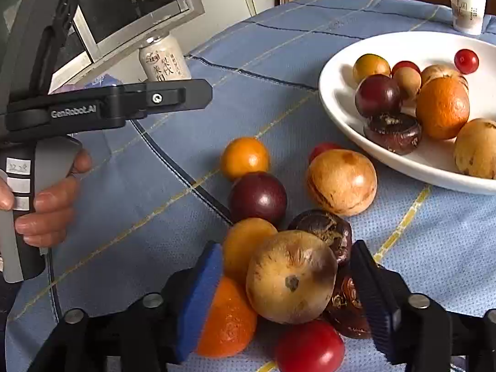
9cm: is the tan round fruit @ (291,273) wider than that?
No.
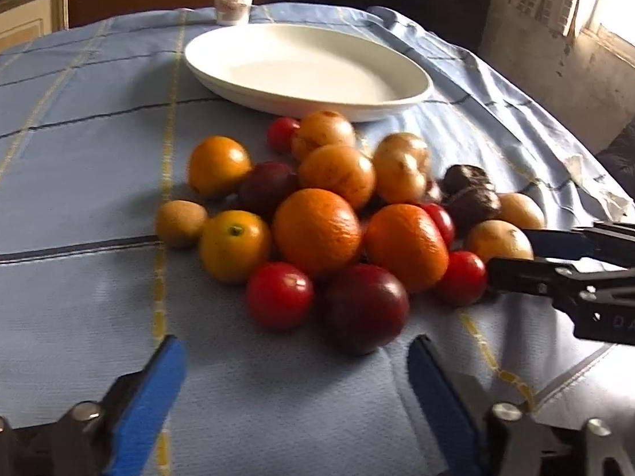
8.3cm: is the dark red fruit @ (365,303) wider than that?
No.
